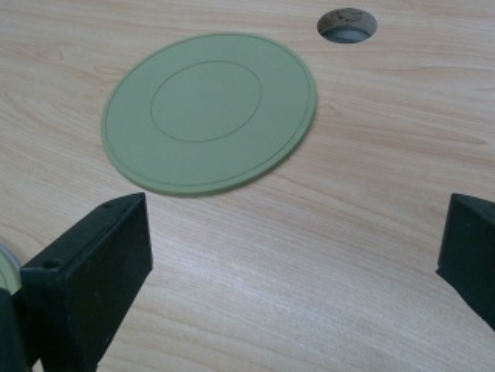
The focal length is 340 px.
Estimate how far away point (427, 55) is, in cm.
25.5
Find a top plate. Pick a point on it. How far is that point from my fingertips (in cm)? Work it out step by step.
Where the fingertips would meet: at (292, 205), depth ≈ 11.2 cm
Top plate: at (212, 104), depth ≈ 25.0 cm
Ahead = object depth − fingertip depth = 25.0 − 11.2 = 13.8 cm
Right of the fingertips ≈ -4.8 cm
Down from the fingertips ≈ -6.7 cm
Straight-line distance = √(ahead² + right² + down²) = √(13.8² + (-4.8)² + (-6.7)²) = 16.1 cm
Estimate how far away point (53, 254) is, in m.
0.064
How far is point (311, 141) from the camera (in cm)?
22.4
